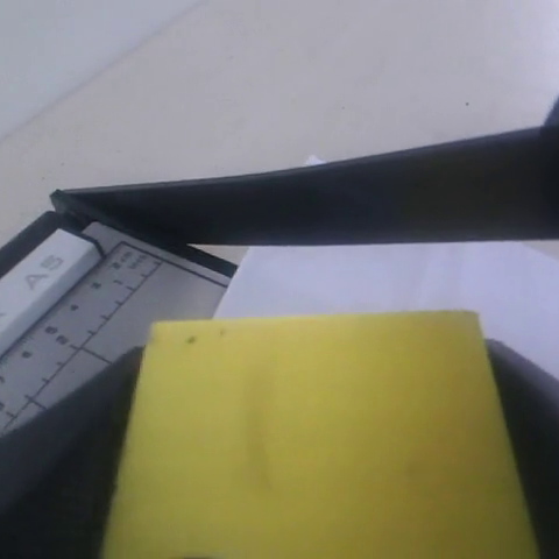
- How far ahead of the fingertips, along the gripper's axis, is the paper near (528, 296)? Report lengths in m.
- 0.121 meters
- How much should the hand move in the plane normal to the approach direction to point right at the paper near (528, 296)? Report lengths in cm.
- right 8.9 centimeters, down 3.0 centimeters
